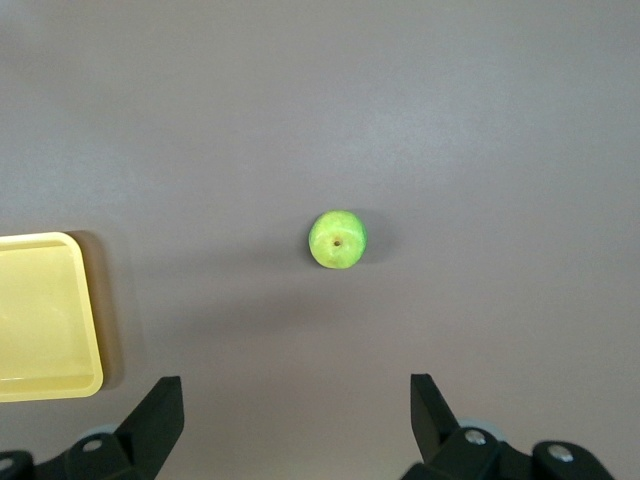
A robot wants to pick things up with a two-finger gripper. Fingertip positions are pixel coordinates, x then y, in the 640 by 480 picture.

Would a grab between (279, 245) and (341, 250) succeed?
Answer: No

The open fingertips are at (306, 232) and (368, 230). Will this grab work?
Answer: Yes

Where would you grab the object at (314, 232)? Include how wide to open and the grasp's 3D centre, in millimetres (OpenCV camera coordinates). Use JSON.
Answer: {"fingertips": [[305, 233], [369, 245]], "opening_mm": 90, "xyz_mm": [21, -3, 540]}

